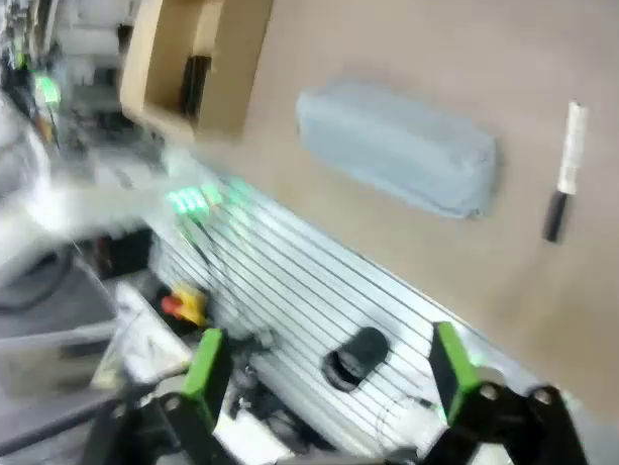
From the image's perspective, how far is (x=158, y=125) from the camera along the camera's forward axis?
53.8 centimetres

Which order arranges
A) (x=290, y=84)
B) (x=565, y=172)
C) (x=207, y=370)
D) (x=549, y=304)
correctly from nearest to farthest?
(x=207, y=370) → (x=565, y=172) → (x=549, y=304) → (x=290, y=84)

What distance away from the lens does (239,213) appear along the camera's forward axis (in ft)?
2.557

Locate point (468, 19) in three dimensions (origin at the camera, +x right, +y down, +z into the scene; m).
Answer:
(0.165, -0.223, 0.310)

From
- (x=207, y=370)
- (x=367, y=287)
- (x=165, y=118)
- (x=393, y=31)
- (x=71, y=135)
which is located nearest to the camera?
(x=207, y=370)

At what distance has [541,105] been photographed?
11.28 inches

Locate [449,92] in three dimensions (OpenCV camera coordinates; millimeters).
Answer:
(147, -147, 343)

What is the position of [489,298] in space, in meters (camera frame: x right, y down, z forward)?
(0.193, 0.071, 0.354)

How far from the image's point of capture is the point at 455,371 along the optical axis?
0.340ft

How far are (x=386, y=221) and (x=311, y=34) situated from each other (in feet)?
0.862

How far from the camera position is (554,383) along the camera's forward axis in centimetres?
31.4

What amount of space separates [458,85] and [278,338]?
61.7cm

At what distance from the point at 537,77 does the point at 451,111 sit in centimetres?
10.0

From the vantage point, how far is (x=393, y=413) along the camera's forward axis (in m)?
0.614

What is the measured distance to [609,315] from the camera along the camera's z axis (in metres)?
0.272

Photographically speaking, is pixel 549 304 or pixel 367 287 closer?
pixel 549 304

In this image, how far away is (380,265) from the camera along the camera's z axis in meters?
0.433

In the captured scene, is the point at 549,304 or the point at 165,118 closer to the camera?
the point at 549,304

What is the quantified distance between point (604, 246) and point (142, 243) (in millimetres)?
2297

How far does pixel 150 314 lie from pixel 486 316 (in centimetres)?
85.0

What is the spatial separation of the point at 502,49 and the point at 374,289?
0.427 meters

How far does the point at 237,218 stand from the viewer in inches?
31.03
